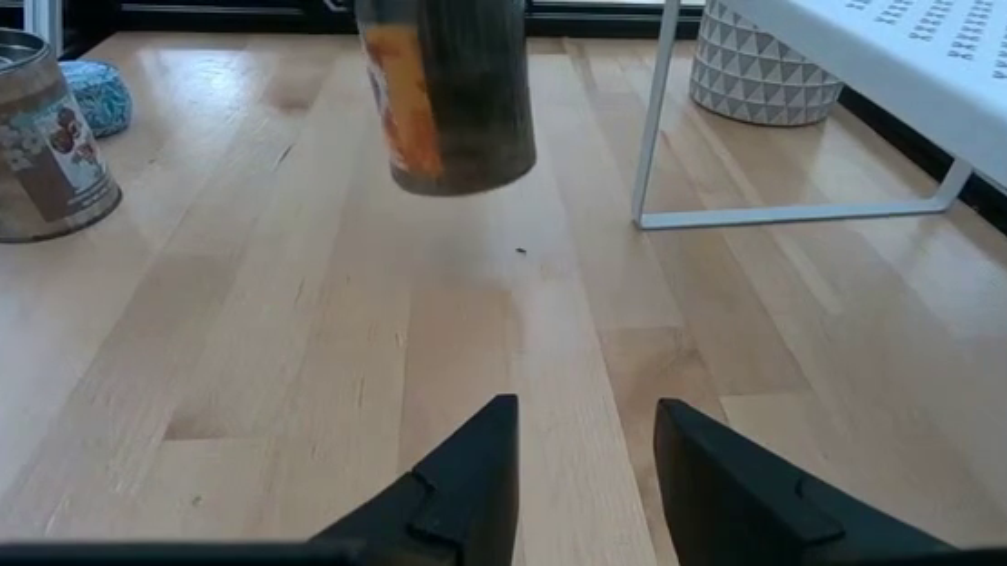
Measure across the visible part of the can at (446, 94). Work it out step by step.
Real size ≈ 7.3 cm
Opposite edges: (376, 100), (527, 88)
Apparent size = sqrt((527 - 376)^2 + (100 - 88)^2) = 151 px
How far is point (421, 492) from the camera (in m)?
0.069
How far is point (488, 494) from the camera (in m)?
0.073
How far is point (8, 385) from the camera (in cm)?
25.0
